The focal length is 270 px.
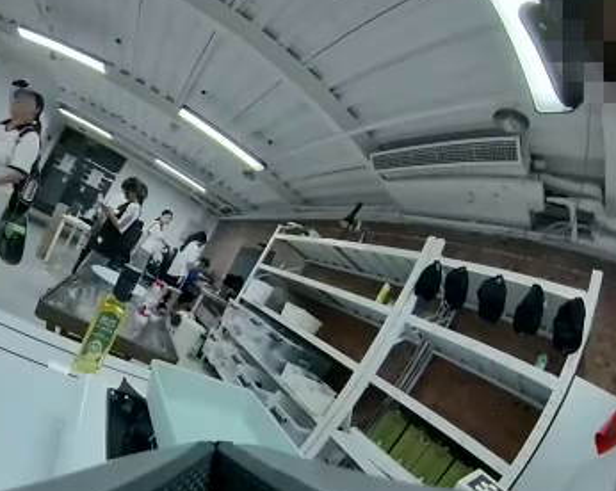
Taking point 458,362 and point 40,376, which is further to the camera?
point 458,362

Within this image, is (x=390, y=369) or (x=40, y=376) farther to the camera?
(x=390, y=369)

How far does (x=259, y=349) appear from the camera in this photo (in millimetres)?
2314

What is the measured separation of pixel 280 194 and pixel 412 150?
2.623 meters

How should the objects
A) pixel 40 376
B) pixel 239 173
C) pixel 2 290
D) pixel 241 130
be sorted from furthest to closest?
pixel 239 173 → pixel 241 130 → pixel 2 290 → pixel 40 376

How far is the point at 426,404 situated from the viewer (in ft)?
6.300

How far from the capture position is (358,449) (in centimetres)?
143.1

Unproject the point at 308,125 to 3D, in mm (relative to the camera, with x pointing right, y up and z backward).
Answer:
(56, 1315, -3041)

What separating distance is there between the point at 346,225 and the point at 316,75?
1.435m

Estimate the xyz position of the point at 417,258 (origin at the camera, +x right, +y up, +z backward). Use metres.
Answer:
(0.765, -0.073, -1.964)

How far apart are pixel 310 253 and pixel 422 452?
8.010 feet

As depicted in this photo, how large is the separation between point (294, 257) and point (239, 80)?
2.319 meters

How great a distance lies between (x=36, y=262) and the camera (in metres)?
2.442

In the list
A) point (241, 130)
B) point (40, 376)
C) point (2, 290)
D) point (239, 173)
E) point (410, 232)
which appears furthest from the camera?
point (239, 173)

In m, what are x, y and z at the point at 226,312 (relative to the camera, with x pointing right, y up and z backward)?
(-0.936, -0.780, -3.021)

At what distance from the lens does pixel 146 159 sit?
499.2cm

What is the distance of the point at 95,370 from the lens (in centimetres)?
32.7

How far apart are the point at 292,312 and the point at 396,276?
3.319 feet

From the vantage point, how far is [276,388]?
2.035 meters

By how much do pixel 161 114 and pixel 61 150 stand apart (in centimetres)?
263.0

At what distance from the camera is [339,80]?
2.319m

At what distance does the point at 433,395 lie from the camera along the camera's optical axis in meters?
1.935
